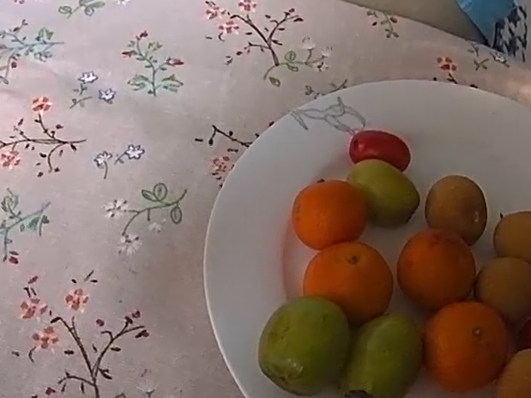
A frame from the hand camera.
Of the red cherry tomato at 368,146 and the green fruit at 301,351, which sits deeper in the scene?
The red cherry tomato is farther.

Can you measure the green fruit at 301,351 to the floral cloth at 1,223?
roughly 156mm

I'm curious how wide the green fruit at 301,351 is.
Approximately 29mm.

how far away is the floral cloth at 1,223 from the camera in this shot
Approximately 290mm.

For this image, determine the depth of the white plate at 525,161.
The depth is 270mm.

